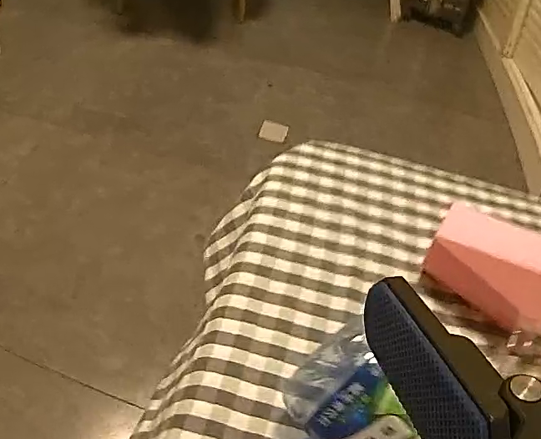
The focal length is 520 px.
(1) Which one is less deep in the scene, the spot at 347,433 or the spot at 512,143?
Solution: spot at 347,433
(2) Please tell me the depth of the spot at 84,366 as seen from the camera. (in m) Round it.
Solution: 0.8
(3) Tell me which of the spot at 191,73 and the spot at 93,117 is more distant from the lens.
Solution: spot at 191,73
(4) Is the spot at 237,115 less than 0.98 m from the camera? Answer yes or no.
Solution: no
